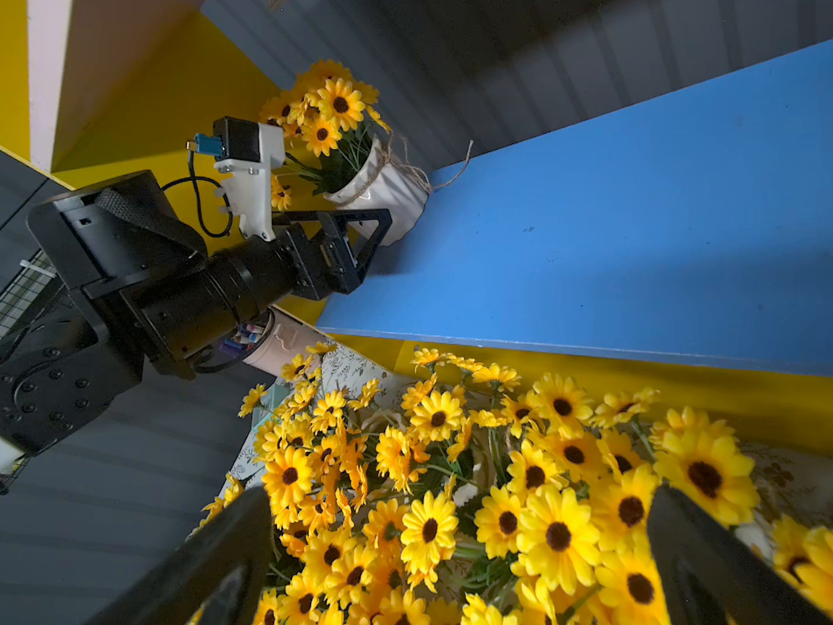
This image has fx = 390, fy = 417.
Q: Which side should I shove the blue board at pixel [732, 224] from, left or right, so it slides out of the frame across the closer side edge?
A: Left
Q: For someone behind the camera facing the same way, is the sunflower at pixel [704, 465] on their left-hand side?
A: No
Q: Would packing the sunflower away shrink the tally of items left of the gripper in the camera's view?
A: No
